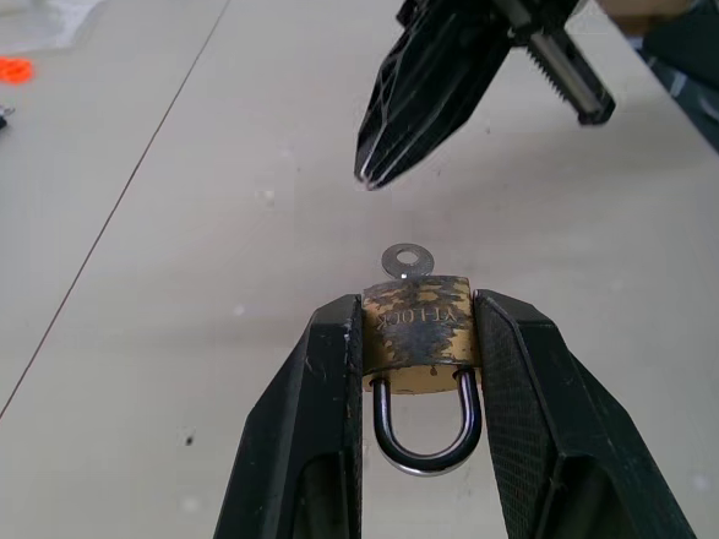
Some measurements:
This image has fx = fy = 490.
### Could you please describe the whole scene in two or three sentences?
A black gripper holds a worn, brass-coloured padlock with a shiny metal shackle between its two jaws, with a flat, round, grey metal piece with a hole at the padlock's far end. Another black mechanical tool reaches in from the top of the view. Below is a pale surface crossed by a thin dark line, with a small orange item near the left edge.

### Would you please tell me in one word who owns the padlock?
Unknown

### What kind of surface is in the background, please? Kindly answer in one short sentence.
It is a pale, flat surface with a few small marks and a thin dark line across it.

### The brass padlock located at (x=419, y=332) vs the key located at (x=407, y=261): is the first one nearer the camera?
yes

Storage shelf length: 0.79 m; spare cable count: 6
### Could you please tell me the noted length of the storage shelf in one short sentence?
The storage shelf is noted as 0.79 m long.

